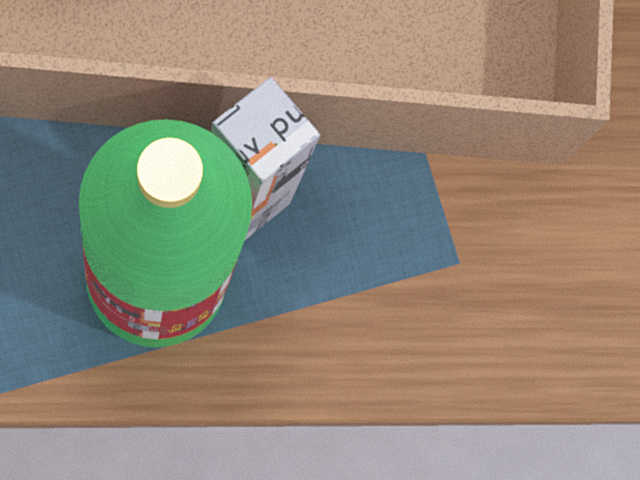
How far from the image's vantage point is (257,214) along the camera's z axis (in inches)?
44.35

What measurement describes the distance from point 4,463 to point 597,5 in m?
0.908

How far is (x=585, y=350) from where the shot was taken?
3.964 ft

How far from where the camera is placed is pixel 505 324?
47.47 inches

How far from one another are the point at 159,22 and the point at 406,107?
0.642 feet

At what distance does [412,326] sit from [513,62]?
0.188 metres

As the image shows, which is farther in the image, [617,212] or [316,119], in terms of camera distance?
[617,212]

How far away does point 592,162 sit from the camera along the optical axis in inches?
48.50

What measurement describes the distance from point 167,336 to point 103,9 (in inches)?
8.93

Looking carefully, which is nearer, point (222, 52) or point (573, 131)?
point (573, 131)

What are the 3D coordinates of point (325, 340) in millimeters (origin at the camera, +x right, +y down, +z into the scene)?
(3, 64, 1192)

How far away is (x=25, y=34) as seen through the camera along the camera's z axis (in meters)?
1.204

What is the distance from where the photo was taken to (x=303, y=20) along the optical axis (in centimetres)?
122.6

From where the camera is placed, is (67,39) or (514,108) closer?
(514,108)

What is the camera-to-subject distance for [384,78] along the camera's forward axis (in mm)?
1224

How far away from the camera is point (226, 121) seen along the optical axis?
3.337 feet

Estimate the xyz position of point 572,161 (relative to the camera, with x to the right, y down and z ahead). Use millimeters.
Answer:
(165, -51, 1230)
